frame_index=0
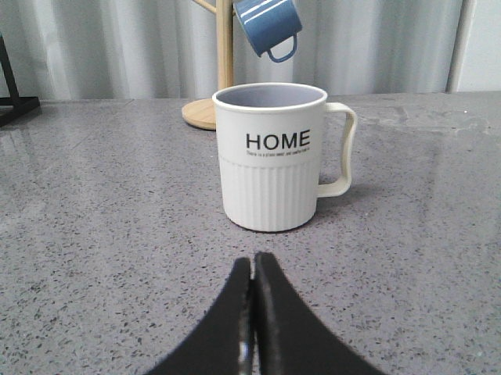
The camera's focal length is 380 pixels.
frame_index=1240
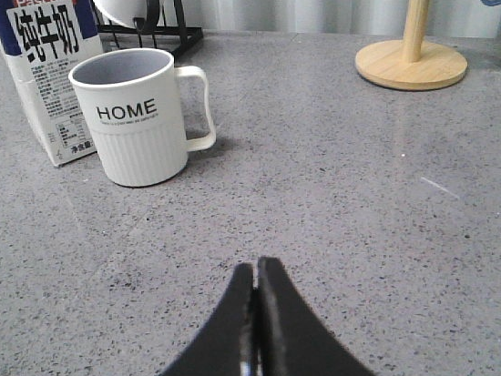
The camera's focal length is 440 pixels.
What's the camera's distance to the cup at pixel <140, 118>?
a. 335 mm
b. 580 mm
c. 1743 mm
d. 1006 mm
a. 335 mm

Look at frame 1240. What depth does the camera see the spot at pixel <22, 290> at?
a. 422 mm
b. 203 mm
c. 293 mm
c. 293 mm

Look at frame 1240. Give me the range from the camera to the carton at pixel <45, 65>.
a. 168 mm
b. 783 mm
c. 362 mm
c. 362 mm

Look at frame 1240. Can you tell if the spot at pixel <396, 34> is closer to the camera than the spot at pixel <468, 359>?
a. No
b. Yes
a. No

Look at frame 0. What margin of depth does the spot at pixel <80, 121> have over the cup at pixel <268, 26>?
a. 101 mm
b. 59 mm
a. 101 mm

